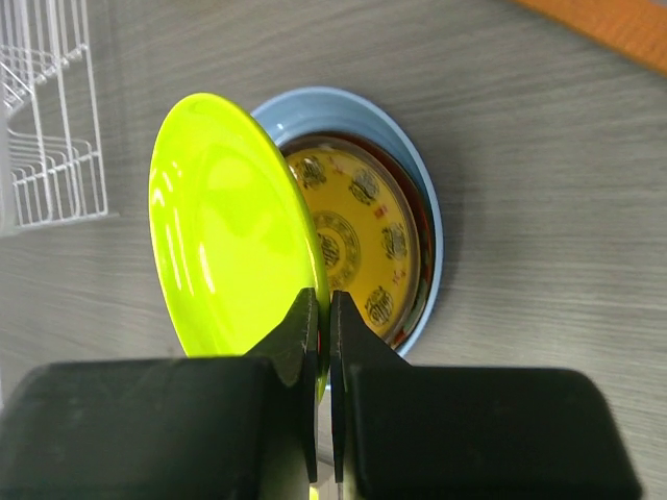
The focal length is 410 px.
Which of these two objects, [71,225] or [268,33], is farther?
[71,225]

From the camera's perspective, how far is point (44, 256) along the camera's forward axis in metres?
0.559

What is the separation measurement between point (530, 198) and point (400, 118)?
9.2cm

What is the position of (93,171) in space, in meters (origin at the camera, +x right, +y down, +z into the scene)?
(-0.280, -0.090, 0.468)

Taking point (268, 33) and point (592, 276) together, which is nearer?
point (592, 276)

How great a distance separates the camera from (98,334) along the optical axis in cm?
48.9

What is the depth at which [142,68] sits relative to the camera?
40.2 cm

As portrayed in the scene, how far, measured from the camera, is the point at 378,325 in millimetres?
251

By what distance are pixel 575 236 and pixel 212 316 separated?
19.6cm

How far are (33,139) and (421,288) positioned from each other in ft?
1.909

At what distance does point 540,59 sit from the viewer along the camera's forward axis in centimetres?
21.0

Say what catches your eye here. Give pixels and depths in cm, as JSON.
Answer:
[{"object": "light blue plate", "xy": [422, 188], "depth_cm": 23.2}, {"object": "lime green plate", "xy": [224, 229], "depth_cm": 20.3}]

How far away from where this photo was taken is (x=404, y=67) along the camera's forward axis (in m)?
0.250

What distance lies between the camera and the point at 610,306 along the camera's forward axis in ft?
0.660

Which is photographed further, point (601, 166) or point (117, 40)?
point (117, 40)

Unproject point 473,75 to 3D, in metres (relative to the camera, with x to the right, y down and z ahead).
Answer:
(0.078, -0.098, 0.228)

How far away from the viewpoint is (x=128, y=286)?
1.455 ft

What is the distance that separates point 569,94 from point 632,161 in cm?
4.5
